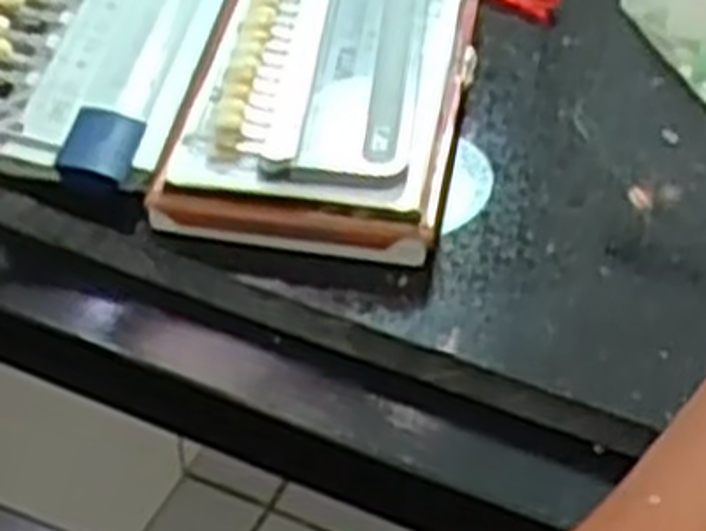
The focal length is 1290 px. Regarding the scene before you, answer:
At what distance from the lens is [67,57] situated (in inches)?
18.88

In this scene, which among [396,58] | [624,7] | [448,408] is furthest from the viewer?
[624,7]

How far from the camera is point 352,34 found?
477 mm

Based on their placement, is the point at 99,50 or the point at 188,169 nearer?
the point at 188,169

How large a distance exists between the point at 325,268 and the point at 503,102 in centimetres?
10.7

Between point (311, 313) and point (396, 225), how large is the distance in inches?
1.55

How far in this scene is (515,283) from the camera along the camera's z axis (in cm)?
42.6

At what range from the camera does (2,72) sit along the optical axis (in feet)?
1.549

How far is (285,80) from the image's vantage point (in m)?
0.460

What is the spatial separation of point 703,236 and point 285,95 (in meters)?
0.153

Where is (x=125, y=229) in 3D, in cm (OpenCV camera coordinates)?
(-7.9, -1.3, 45.6)

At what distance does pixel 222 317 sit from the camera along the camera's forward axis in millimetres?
443

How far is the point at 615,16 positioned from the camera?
1.758 ft

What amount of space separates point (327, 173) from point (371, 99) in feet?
0.125

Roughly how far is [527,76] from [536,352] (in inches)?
5.77

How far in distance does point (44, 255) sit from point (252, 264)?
83 mm

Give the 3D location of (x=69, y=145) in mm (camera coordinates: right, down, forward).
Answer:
(-97, -41, 447)

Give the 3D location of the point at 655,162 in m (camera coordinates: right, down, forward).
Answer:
(0.111, -0.038, 0.470)

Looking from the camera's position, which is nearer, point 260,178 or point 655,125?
point 260,178

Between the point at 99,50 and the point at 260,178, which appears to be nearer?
the point at 260,178

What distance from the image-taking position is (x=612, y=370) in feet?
1.307

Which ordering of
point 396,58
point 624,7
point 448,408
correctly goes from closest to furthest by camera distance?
point 448,408 → point 396,58 → point 624,7

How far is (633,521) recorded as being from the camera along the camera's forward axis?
0.290 metres
